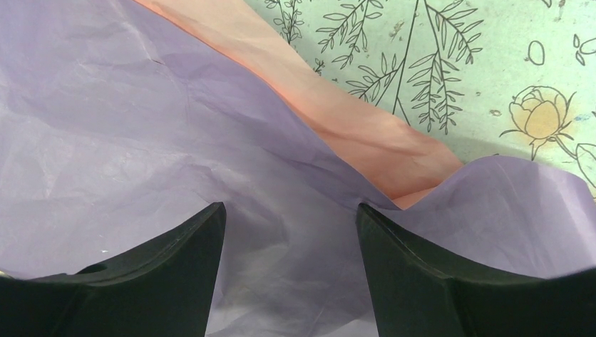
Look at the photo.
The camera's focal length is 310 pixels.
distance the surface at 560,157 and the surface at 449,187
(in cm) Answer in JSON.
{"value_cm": 3.8}
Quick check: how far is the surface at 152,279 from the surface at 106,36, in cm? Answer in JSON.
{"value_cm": 12.3}
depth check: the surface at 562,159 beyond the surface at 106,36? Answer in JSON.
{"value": false}
